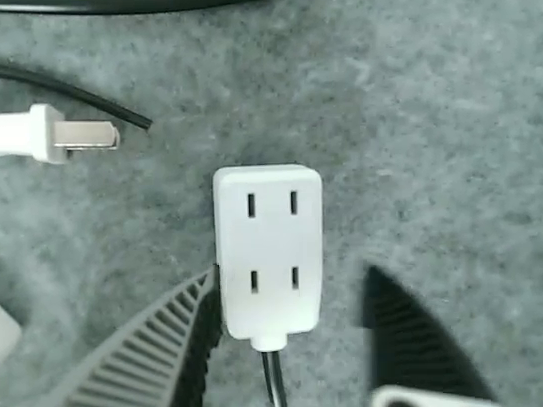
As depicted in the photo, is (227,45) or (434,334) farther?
(227,45)

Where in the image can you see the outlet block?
(268,223)

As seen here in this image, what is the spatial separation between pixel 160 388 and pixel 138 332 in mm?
16

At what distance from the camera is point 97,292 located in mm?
140

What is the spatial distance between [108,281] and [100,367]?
59 millimetres

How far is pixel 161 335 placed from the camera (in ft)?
0.309

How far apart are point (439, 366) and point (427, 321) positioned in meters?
0.016

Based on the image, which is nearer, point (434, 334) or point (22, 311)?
point (434, 334)

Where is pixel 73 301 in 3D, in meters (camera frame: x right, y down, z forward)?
(-0.061, 0.030, 0.139)

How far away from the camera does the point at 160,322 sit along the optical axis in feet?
0.321

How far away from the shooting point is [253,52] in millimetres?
131

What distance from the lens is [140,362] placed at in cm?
8.6

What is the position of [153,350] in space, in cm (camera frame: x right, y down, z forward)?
(-2.3, 2.9, 9.0)

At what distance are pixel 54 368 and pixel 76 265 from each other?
0.035m

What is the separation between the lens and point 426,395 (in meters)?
0.077

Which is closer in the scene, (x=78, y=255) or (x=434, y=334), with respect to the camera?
(x=434, y=334)

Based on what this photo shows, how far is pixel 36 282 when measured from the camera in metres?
0.136

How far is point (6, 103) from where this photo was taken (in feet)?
0.404
